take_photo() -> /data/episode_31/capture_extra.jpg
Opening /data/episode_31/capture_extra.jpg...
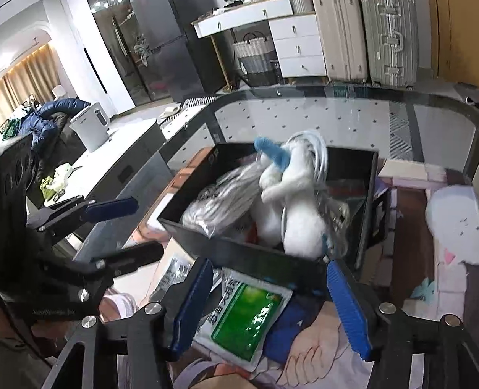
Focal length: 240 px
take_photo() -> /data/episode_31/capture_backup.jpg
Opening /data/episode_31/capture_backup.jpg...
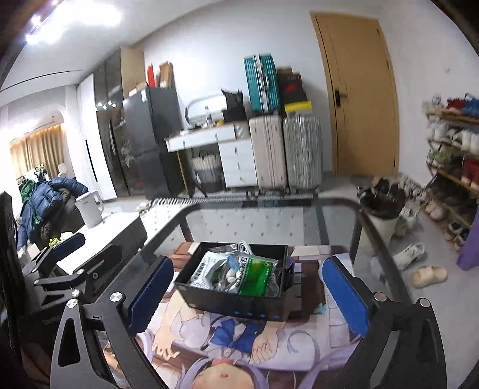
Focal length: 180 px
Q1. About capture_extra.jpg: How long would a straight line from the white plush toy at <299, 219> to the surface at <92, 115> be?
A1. 126cm

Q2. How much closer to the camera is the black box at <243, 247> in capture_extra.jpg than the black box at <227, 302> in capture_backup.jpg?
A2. 9cm

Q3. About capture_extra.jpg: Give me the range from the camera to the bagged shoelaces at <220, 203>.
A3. 19cm

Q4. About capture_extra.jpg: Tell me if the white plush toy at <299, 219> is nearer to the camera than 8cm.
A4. no

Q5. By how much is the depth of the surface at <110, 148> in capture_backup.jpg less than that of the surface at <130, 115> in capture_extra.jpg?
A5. 71cm

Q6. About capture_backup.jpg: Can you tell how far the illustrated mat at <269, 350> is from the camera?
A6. 21cm

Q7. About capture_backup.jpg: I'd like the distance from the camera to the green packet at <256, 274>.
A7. 26cm

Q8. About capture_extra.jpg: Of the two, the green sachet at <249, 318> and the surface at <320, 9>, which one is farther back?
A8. the surface at <320, 9>

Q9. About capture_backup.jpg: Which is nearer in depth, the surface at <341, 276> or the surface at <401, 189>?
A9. the surface at <341, 276>

